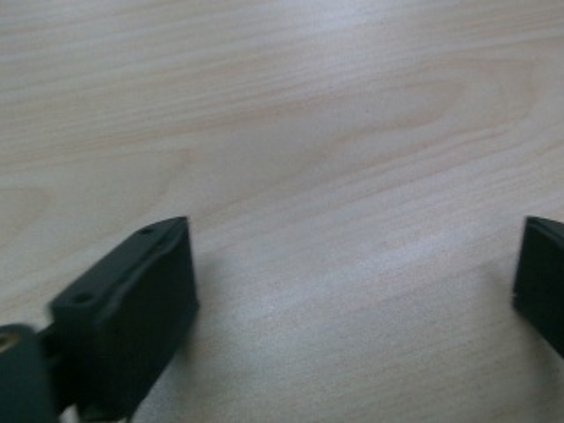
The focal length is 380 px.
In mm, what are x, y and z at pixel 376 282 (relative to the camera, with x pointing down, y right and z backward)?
(20, 26, -103)

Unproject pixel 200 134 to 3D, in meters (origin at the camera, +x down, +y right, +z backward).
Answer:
(-0.026, -0.027, -0.130)

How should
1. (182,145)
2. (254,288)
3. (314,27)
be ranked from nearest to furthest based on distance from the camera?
(254,288)
(182,145)
(314,27)

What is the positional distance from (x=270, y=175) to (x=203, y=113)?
35 millimetres

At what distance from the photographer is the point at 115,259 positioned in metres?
0.074

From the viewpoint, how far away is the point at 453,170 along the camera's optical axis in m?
0.116

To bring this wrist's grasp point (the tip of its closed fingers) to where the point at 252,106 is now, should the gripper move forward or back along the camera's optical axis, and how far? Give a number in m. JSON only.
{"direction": "forward", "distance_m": 0.022}

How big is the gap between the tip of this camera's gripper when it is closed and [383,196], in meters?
0.016

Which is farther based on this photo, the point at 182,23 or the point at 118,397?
the point at 182,23

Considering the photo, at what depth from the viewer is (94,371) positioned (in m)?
0.063

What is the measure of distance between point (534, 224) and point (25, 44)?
18.4 cm

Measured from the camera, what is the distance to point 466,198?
11.2 cm

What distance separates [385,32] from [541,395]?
0.132 meters

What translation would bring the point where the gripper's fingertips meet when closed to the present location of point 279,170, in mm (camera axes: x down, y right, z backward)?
(-21, -21, -10)

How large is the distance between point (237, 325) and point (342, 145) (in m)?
0.064

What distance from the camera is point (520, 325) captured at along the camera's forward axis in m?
0.094

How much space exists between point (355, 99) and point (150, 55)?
0.260ft

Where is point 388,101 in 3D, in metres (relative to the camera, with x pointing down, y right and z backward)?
(-0.038, 0.037, -0.131)

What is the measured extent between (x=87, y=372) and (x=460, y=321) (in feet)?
0.277

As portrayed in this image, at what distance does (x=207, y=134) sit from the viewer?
0.427 feet

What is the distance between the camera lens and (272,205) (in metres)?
0.116

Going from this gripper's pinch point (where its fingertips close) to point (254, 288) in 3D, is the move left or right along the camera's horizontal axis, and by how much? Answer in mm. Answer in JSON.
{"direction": "left", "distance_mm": 27}

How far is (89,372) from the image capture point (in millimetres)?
64

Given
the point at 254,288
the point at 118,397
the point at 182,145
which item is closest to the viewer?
the point at 118,397

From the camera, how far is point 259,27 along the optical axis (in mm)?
153

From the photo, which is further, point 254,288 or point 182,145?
point 182,145

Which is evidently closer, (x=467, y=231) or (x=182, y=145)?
(x=467, y=231)
